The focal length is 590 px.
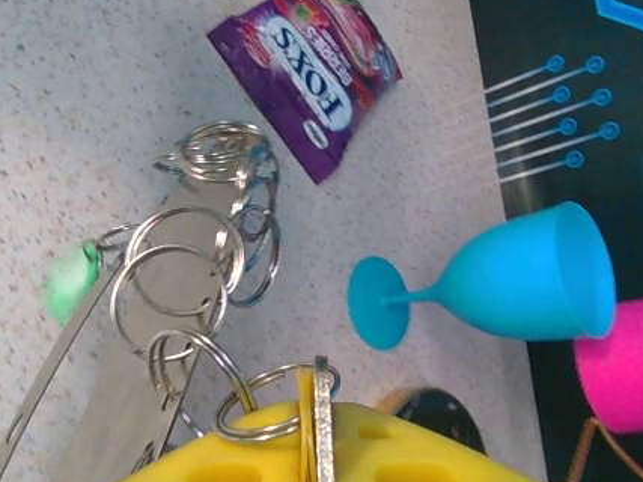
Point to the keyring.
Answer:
(184,277)

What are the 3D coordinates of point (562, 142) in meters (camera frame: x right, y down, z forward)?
(0.255, -0.105, 0.622)

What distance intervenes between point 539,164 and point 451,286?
0.302 m

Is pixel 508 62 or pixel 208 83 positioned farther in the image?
pixel 508 62

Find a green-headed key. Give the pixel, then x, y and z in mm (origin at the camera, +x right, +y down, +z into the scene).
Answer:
(71, 280), at (-126, 20, 296)

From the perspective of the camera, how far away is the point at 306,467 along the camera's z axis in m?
0.071

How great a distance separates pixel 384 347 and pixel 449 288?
0.296ft

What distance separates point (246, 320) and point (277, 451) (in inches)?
12.20

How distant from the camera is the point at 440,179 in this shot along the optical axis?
1.903 feet

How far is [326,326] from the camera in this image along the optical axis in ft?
1.409

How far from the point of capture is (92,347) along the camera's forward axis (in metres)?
0.309

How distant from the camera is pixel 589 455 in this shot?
1.907 ft

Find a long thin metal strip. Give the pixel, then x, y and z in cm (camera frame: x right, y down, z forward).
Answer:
(18, 420), at (-14.2, 8.4, 27.6)

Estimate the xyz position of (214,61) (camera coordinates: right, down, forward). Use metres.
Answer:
(-0.075, -0.126, 0.408)

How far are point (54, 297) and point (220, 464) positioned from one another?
0.837 ft

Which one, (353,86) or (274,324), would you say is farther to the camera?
(353,86)

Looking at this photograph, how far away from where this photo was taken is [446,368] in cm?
52.0

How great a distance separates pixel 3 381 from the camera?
0.276 metres

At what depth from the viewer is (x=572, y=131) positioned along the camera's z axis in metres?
0.615

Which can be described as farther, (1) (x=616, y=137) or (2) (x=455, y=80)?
(2) (x=455, y=80)
